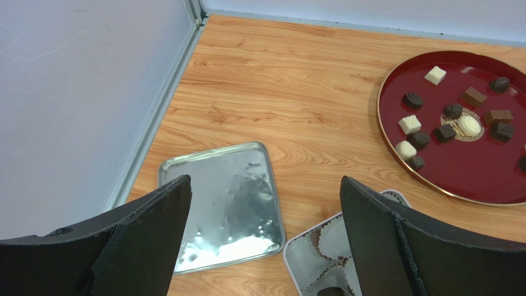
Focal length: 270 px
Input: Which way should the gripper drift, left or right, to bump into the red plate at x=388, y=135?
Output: Right
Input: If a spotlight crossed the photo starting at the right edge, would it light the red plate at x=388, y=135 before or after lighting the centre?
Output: Before
